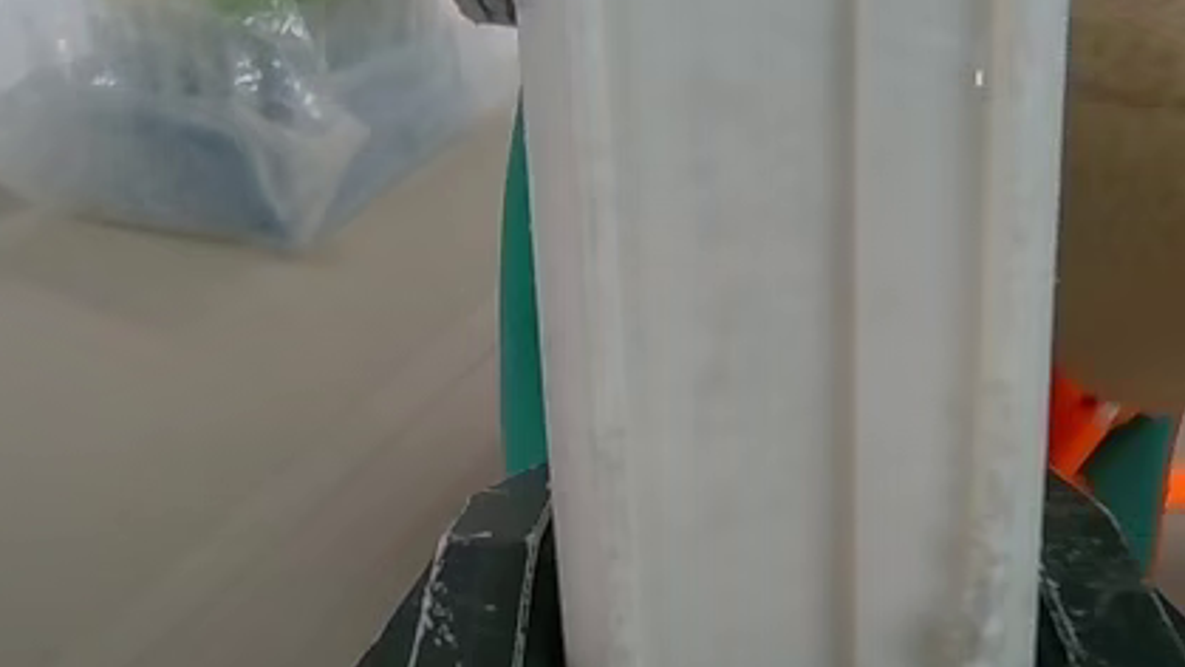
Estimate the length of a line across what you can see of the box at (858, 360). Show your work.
Physical span ≈ 2.7 cm
Edge pixels: (544, 360), (1047, 360)
Span in the image = 1047 − 544 = 503 px
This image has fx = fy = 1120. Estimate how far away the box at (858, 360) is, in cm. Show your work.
Distance = focal length × physical span / span in the image = 1120 × 2.7 / 503 = 6.0 cm
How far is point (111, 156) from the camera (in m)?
0.535
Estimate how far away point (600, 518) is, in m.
0.063
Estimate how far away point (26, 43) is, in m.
0.512
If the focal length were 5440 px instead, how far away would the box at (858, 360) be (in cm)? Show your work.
Distance = focal length × physical span / span in the image = 5440 × 2.7 / 503 = 29.2 cm
